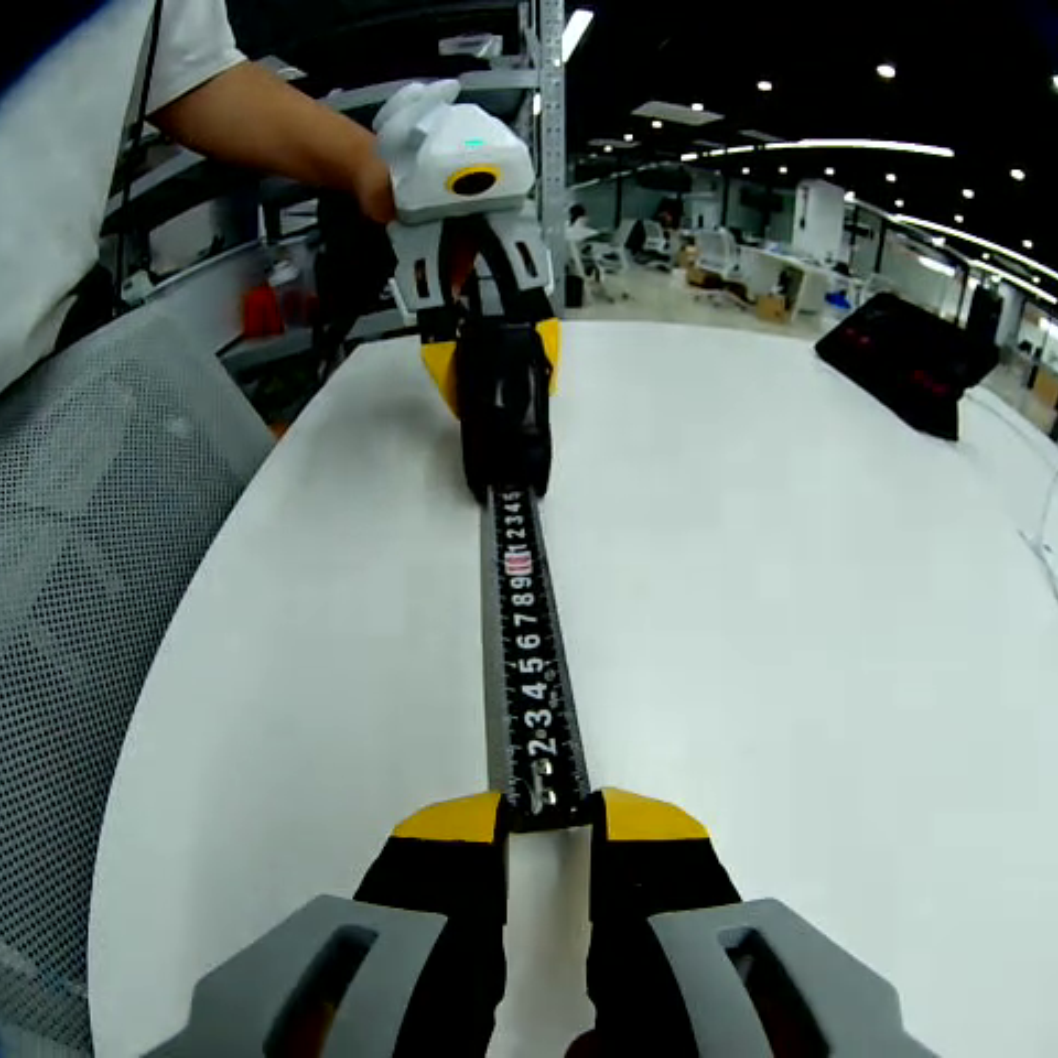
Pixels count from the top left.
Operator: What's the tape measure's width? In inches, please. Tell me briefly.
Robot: The tape measure measures 1.0 inches across.
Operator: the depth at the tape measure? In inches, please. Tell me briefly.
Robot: The camera is separated from the tape measure by 5.3 inches.
